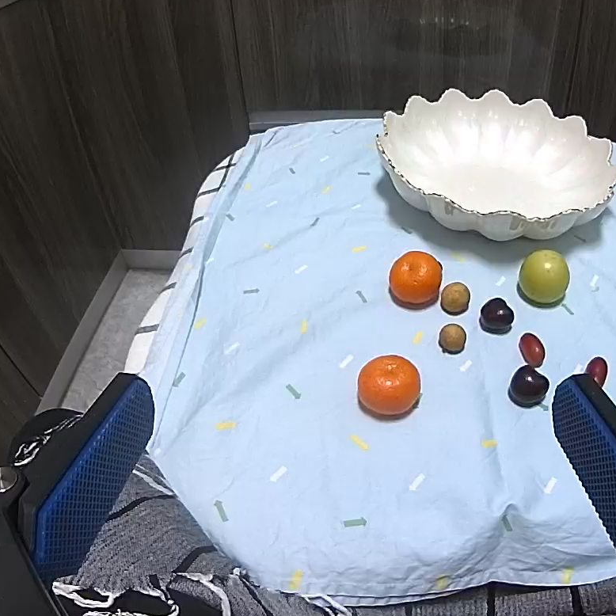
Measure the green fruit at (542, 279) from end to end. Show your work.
Actual size ~ 5.3 cm
Edges: (539, 307), (547, 249)
Size in pixels = sqrt((547 - 539)**2 + (307 - 249)**2) = 59 px
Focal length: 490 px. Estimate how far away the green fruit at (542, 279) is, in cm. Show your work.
Distance = focal length * actual size / size in pixels = 490 * 5.3 / 59 = 44.0 cm
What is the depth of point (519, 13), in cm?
70.9
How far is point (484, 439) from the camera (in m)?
0.323
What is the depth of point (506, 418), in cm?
33.6
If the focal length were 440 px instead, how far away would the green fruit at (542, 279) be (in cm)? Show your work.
Distance = focal length * actual size / size in pixels = 440 * 5.3 / 59 = 39.5 cm
